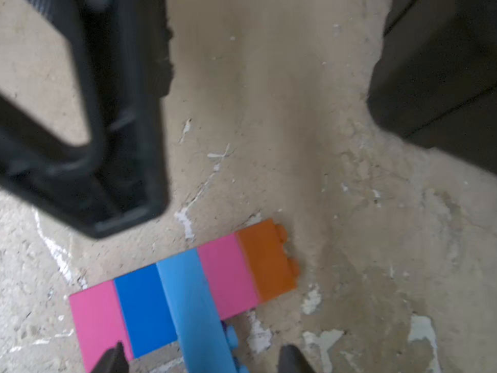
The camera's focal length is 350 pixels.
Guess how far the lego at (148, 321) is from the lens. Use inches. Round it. About 6 in.
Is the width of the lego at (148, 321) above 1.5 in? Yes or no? No.
